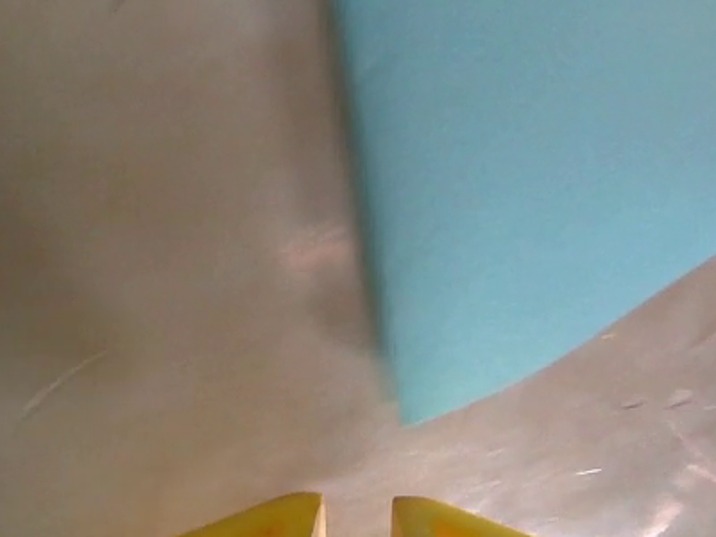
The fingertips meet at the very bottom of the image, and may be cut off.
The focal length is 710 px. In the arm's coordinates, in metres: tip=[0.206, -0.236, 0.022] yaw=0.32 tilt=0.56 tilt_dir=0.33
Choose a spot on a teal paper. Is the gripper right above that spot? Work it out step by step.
Teal paper: pixel (593, 25)
Where the gripper would land: (322, 485)
Offset right in the picture ≈ 0.040 m
Offset up in the picture ≈ 0.060 m
Picture right, in the arm's axes = (cos(yaw), sin(yaw)) = (cos(0.32), sin(0.32)) = (0.949, 0.315)
Picture up, in the arm's axes = (-sin(yaw), cos(yaw)) = (-0.315, 0.949)
Move = offset right × picture right + offset up × picture up = 0.040 × (0.949, 0.315) + 0.060 × (-0.315, 0.949) = (0.019, 0.070) m
Target = tip + move = (0.206, -0.236) + (0.019, 0.070) = (0.225, -0.166) m
Length of the move = √(0.019² + 0.070²) = 0.073 m
Lined up (within 0.02 m)? 0.073 ≥ 0.02, so no
